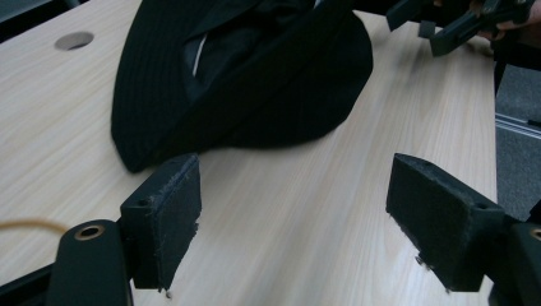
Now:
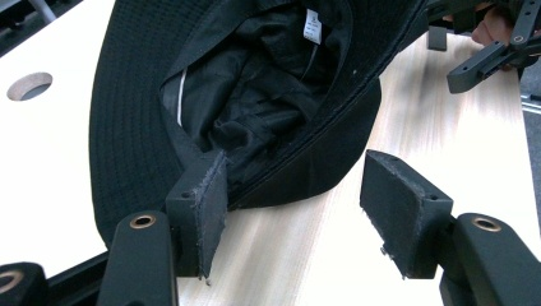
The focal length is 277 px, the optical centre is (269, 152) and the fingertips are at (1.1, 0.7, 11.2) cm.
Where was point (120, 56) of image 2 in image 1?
[153, 16]
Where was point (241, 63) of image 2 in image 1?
[255, 40]
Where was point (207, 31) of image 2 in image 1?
[228, 4]
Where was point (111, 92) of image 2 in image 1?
[141, 43]
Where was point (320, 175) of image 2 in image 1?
[309, 121]
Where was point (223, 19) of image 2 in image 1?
out of view
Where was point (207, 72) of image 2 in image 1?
[224, 41]
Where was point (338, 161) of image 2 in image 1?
[327, 113]
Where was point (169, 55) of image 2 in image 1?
[193, 20]
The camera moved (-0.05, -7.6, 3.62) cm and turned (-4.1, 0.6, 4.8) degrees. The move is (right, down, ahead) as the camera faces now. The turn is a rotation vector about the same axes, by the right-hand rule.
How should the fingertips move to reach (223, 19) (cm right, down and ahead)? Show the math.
Same point in image 1: out of view, so can't triangulate
Estimated depth ≈ 28.1 cm
Right of the camera = (x − centre x) × depth / focal length = (223 − 269) × 28.1 / 277 = -4.7 cm
Down from the camera = (y − centre y) × depth / focal length = (19 − 152) × 28.1 / 277 = -13.5 cm
From the fingertips = (right, down, depth) − fingertips = (-4.7, -13.5, 28.1) − (1.1, 0.7, 11.2) = (-5.8, -14.2, 16.9) cm
Would closing now pinch that exact spot? no
